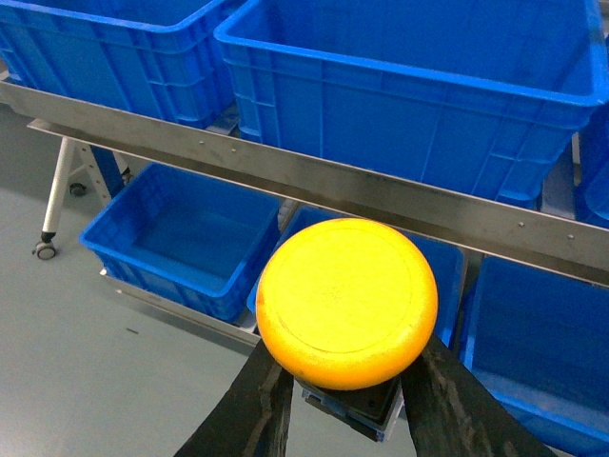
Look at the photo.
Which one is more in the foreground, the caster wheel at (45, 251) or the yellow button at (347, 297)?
yellow button
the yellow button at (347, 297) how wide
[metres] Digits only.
0.036
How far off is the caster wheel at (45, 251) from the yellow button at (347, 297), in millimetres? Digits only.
1569
